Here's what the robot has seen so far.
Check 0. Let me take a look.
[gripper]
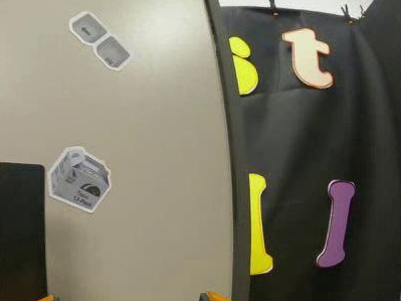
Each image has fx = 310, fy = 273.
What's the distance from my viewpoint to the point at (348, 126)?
Approximately 883 millimeters.
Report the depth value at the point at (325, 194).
The depth is 833 millimeters.
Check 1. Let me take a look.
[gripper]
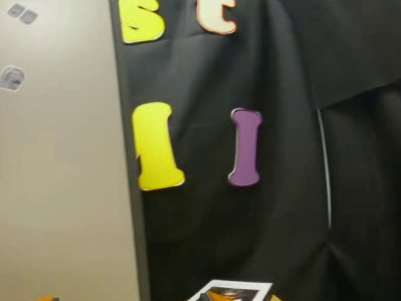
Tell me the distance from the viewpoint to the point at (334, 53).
It's roughly 953 millimeters from the lens.
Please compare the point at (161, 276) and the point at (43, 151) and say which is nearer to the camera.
The point at (43, 151) is closer.
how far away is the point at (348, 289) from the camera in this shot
Looks like 945 millimeters.
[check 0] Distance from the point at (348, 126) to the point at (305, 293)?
Just about 587 millimeters.
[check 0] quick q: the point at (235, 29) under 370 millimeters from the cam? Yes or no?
No.
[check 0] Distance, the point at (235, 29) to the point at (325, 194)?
roughly 633 millimeters
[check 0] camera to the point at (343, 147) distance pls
Maybe 867 millimeters.
